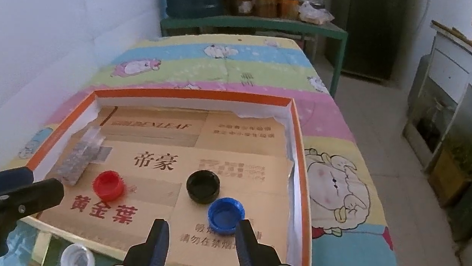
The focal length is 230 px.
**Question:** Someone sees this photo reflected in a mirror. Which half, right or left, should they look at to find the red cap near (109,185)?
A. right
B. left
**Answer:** A. right

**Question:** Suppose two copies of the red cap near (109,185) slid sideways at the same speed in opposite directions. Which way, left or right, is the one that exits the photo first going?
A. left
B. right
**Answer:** A. left

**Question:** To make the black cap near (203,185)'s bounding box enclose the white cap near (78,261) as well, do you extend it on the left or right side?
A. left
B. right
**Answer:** A. left

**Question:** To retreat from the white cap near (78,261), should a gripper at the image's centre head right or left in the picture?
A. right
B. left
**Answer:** A. right

